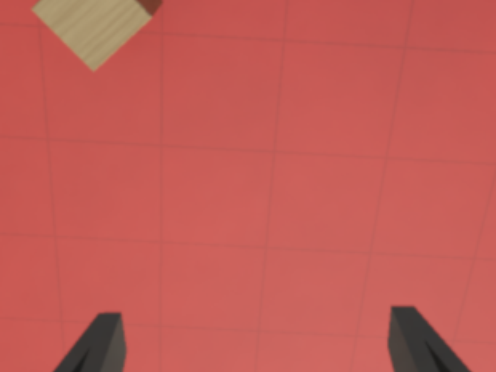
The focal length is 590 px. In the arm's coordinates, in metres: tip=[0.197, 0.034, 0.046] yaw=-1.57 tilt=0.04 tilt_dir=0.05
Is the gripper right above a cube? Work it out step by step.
Cube: pixel (98, 5)
Going straight down, the gripper lands at: (250, 86)
Gap right in the image ~ -0.041 m
Gap up in the image ~ 0.033 m
Image right, in the arm's axes = (cos(yaw), sin(yaw)) = (cos(-1.57), sin(-1.57)) = (0.001, -1.000)
Image up, in the arm's axes = (-sin(yaw), cos(yaw)) = (1.000, 0.001)
Move = gap right * image right + gap up * image up = -0.041 * (0.001, -1.000) + 0.033 * (1.000, 0.001) = (0.033, 0.041) m
Goal = tip + move = (0.197, 0.034) + (0.033, 0.041) = (0.230, 0.075) m
Distance to move = sqrt(0.033**2 + 0.041**2) = 0.053 m
Lined up (within 0.02 m)? 0.053 >= 0.02, so no
